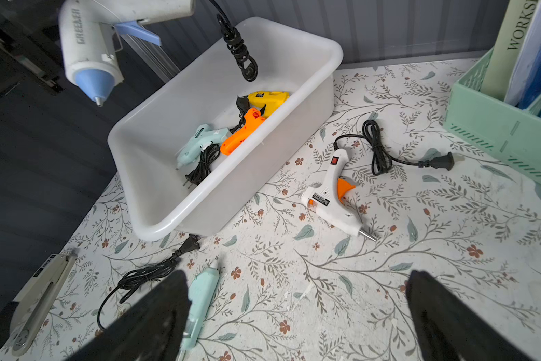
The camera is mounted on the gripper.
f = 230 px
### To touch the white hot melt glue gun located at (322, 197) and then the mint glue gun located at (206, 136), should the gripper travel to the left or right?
left

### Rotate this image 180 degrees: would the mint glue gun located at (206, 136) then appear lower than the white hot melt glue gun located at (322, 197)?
yes

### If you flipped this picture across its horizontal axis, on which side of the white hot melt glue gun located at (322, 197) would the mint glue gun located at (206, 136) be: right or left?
left

